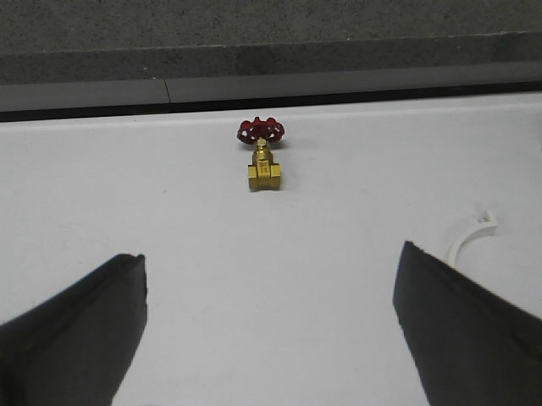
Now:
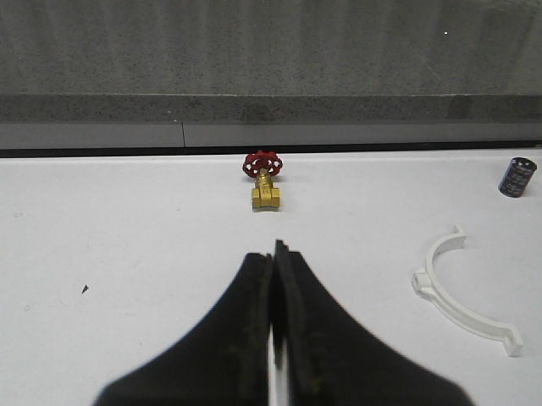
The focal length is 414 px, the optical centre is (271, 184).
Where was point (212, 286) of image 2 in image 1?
[204, 293]
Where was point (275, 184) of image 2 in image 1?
[276, 155]
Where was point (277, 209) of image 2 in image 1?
[278, 188]
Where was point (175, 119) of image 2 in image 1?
[154, 76]
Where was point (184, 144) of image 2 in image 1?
[169, 99]
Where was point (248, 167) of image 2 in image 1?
[244, 133]
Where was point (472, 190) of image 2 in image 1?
[512, 154]
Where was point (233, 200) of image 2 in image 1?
[228, 176]
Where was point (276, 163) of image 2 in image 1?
[277, 129]
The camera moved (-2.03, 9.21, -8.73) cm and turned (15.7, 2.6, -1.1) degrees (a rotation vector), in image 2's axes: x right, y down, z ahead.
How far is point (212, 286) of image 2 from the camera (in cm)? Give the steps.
In image 1: (204, 293)
Lens distortion: small
Corrected for the turn = (204, 293) rotated by (-15.7, -2.6, 1.1) degrees = (171, 427)
Parallax in y = 427 - 286 = 141 px
Pixels from centre = 427 - 184 = 243 px
Depth = (focal length · move down - pixels from centre · move ahead) / parallax = (414 · 9.21 - 243 · (-8.73)) / 141 = (3812.94 - (-2121.39)) / 141 = 5934.33 / 141 = 42.1 cm
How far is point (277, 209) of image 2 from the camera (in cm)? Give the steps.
In image 1: (278, 188)
Lens distortion: small
Corrected for the turn = (278, 188) rotated by (-15.7, -2.6, 1.1) degrees = (258, 305)
Parallax in y = 305 - 209 = 96 px
Pixels from centre = 305 - 184 = 121 px
Depth = (focal length · move down - pixels from centre · move ahead) / parallax = (414 · 9.21 - 121 · (-8.73)) / 96 = (3812.94 - (-1056.33)) / 96 = 4869.27 / 96 = 50.7 cm
